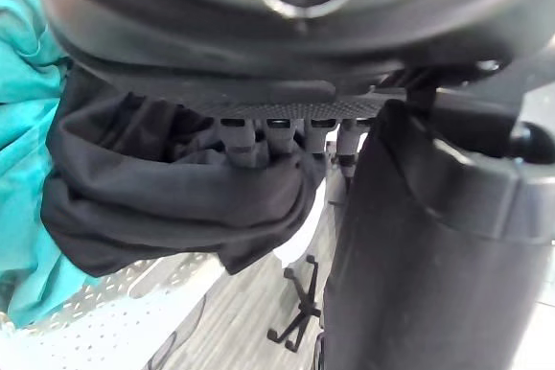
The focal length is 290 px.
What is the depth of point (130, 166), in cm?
15.3
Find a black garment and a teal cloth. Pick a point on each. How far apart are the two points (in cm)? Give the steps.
Black garment: pixel (144, 185), depth ≈ 14.8 cm
Teal cloth: pixel (23, 271), depth ≈ 18.3 cm
Difference in the image plane ≈ 11.3 cm
Depth difference = 18.3 − 14.8 = 3.5 cm
Distance = √(difference in the image plane² + depth difference²) = √(11.3² + 3.5²) = 11.8 cm
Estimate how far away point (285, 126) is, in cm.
12.7
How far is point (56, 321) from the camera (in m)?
0.22
